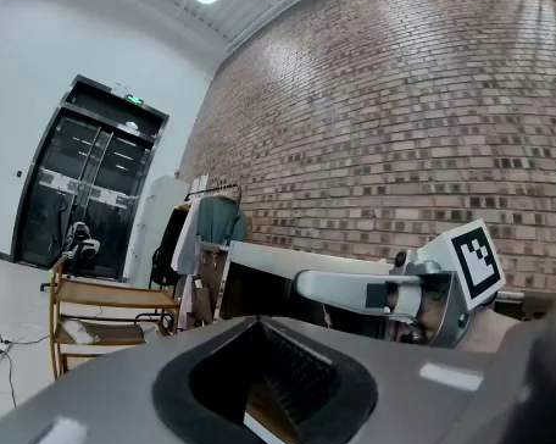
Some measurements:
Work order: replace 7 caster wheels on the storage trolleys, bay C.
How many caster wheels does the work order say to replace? The work order says to replace 7 caster wheels.
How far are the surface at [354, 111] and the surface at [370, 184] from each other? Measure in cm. 54.4
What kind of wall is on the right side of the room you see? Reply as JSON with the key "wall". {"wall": "brick"}
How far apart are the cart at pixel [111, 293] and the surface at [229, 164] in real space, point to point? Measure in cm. 160.2
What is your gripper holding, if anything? Nothing that can be seen
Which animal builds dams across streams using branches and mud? Beavers build dams across streams using branches and mud.
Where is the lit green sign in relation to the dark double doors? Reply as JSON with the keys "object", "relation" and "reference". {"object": "green sign", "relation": "above", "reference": "dark double doors"}
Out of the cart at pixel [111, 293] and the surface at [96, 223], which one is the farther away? surface at [96, 223]
